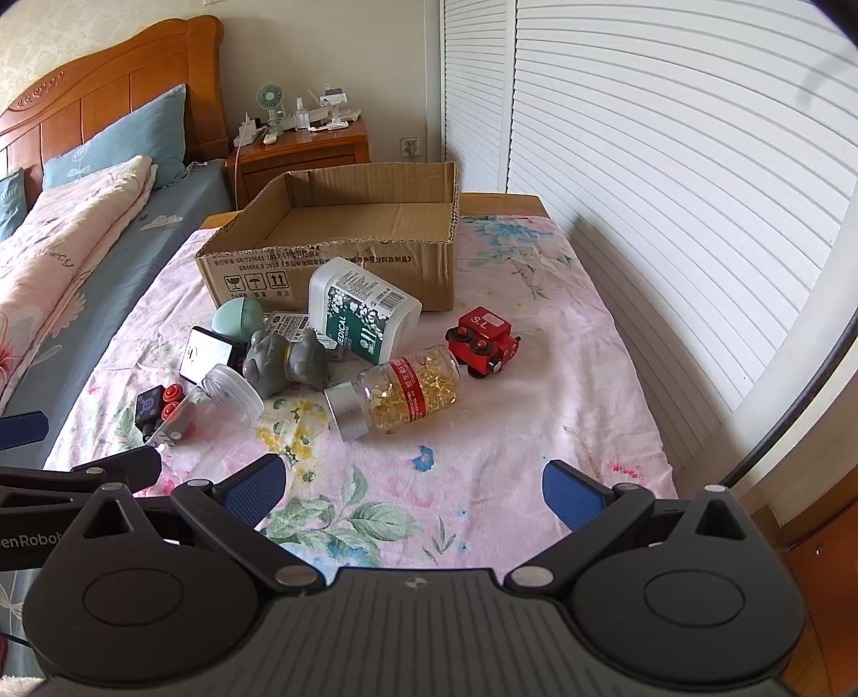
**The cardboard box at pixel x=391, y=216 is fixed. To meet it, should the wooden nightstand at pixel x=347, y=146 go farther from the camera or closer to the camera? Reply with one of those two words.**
closer

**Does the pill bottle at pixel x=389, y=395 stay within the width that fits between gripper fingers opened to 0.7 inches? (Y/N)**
N

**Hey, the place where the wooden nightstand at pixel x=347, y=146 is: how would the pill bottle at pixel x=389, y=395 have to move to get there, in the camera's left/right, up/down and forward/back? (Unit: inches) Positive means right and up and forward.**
(-8.0, 28.5, 34.0)

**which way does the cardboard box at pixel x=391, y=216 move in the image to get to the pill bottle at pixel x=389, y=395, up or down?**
down

